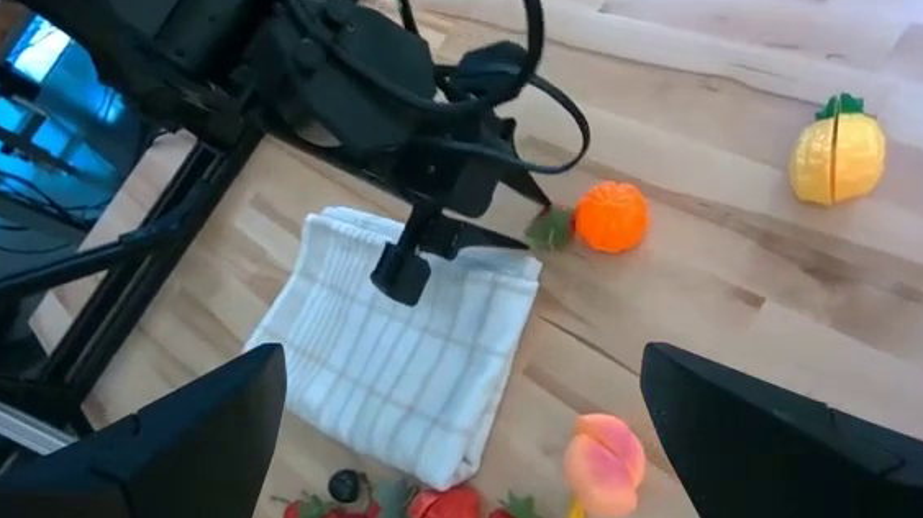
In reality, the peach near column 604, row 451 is 47 mm wide.
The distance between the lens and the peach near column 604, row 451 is 326 mm.
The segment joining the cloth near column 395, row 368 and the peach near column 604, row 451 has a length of 166 mm.
